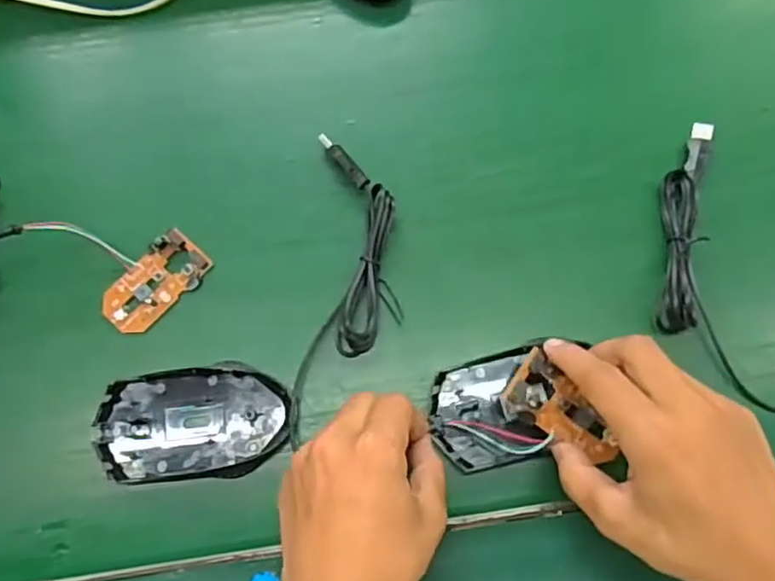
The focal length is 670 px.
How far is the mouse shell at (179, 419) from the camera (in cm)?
39.2
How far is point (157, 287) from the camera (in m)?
0.41
